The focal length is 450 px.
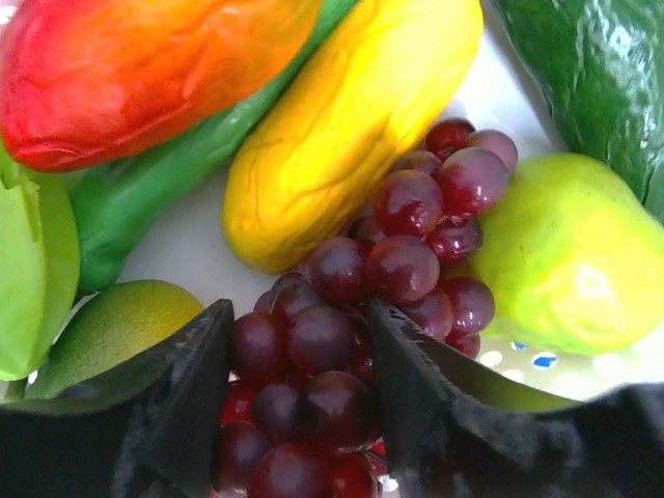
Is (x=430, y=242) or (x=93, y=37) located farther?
(x=430, y=242)

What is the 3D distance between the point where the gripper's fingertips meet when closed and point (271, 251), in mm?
25

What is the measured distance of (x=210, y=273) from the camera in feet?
0.616

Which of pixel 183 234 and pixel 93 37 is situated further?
pixel 183 234

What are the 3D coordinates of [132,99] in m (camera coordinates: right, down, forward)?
(-0.053, -0.040, 0.116)

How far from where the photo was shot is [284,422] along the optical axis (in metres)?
0.114

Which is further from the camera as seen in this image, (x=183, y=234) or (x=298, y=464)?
(x=183, y=234)

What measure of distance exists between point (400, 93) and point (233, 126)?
5.6cm

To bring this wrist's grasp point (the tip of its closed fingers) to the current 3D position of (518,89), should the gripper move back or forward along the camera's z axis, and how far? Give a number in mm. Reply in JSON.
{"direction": "forward", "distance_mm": 41}

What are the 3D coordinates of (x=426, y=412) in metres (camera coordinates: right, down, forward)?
(0.016, 0.029, 0.079)

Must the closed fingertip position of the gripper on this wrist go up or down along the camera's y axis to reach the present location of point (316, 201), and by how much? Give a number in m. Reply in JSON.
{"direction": "up", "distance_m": 0.036}

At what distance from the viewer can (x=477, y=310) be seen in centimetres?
14.4

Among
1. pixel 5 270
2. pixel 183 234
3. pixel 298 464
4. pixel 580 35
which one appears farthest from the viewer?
pixel 183 234

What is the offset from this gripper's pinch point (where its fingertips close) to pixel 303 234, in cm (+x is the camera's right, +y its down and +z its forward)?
(0.0, -2.5, 0.8)

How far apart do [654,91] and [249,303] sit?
165 millimetres

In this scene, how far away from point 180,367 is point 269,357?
0.040 metres

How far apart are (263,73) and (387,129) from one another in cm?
4.4

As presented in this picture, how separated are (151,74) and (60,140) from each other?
1.26 inches

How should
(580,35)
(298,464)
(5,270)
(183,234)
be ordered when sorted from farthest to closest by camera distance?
(183,234) > (580,35) > (5,270) > (298,464)

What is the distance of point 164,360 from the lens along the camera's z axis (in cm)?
9.0

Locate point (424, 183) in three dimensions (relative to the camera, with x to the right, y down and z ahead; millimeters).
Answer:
(27, -19, 135)

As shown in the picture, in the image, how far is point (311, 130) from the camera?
0.474 ft

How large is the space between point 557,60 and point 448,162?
55mm

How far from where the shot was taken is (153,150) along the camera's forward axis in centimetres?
14.8

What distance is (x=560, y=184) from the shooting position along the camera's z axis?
152 mm

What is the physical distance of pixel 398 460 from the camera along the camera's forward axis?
0.334 ft

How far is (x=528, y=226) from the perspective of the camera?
152mm
